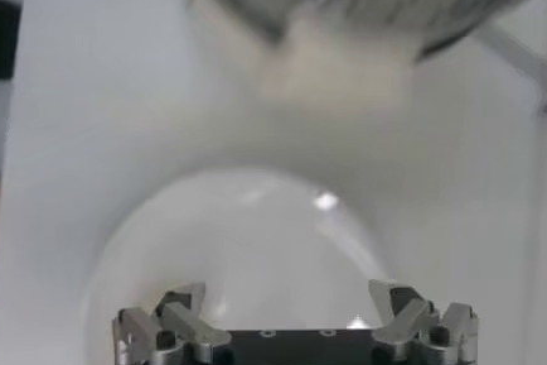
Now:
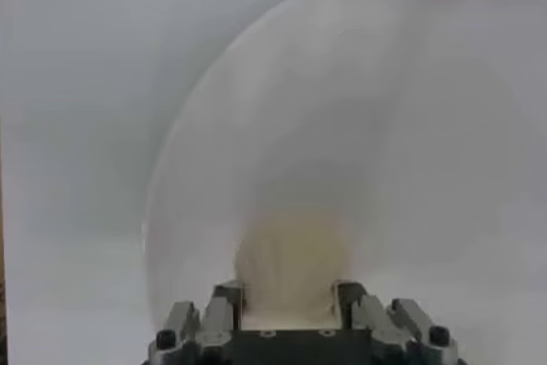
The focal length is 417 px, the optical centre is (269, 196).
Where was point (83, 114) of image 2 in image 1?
[52, 230]
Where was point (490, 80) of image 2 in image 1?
[276, 220]
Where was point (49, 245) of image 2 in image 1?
[22, 309]
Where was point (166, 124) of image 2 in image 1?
[102, 238]
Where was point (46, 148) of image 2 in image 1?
[26, 250]
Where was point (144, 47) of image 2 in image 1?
[92, 195]
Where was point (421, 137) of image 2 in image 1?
[242, 248]
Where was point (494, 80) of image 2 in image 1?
[278, 220]
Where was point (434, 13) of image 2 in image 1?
[246, 188]
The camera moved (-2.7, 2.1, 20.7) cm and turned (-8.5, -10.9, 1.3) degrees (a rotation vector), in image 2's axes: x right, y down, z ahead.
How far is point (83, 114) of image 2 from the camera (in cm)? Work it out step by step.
Match in image 1: (52, 230)
Lens distortion: small
Without the rotation = (52, 230) rotated by (8.5, 10.9, -1.3) degrees = (145, 171)
Disparity in x = 145 - 83 = 62 px
Pixels from centre = 145 - 269 = -124 px
Depth = (focal length · move right - pixels from centre · move ahead) / disparity = (417 · (-2.7) - (-124) · 20.7) / 62 = (-1125.9 - (-2566.8)) / 62 = 1440.9 / 62 = 23.2 cm
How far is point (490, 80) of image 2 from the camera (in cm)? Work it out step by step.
Match in image 1: (276, 220)
Lens distortion: small
Without the rotation = (276, 220) rotated by (8.5, 10.9, -1.3) degrees = (357, 157)
Disparity in x = 357 - 490 = -133 px
Pixels from centre = 357 - 269 = 88 px
Depth = (focal length · move right - pixels from centre · move ahead) / disparity = (417 · (-2.7) - 88 · 20.7) / (-133) = (-1125.9 - 1821.6) / (-133) = -2947.5 / (-133) = 22.2 cm
